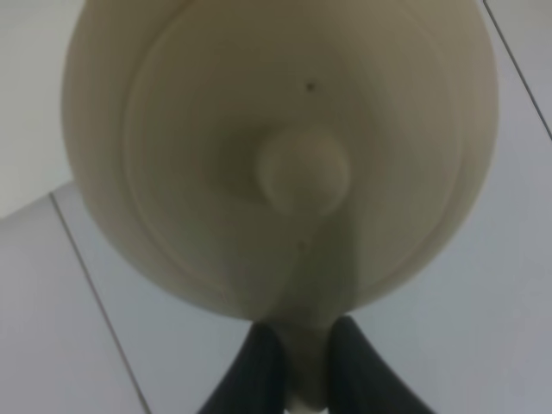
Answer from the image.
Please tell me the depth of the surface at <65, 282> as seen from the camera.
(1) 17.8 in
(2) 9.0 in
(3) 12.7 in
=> (1) 17.8 in
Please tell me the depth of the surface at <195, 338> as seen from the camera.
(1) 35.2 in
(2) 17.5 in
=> (2) 17.5 in
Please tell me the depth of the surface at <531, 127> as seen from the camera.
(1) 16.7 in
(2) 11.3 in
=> (1) 16.7 in
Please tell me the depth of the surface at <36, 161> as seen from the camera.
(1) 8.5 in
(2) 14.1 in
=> (2) 14.1 in
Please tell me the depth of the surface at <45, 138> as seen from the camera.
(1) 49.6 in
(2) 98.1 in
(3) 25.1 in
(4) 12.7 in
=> (4) 12.7 in
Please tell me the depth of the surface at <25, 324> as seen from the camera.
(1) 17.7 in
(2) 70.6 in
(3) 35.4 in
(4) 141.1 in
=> (1) 17.7 in
